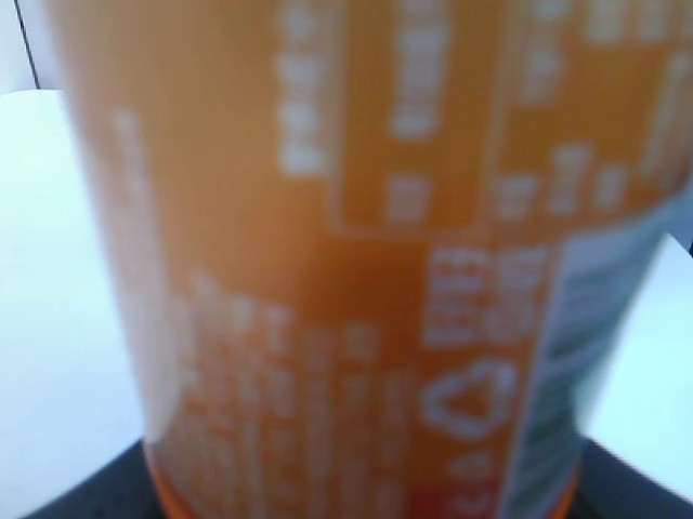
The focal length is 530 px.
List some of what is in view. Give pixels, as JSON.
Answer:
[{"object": "blurred orange label", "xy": [357, 271]}]

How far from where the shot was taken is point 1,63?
60.5cm
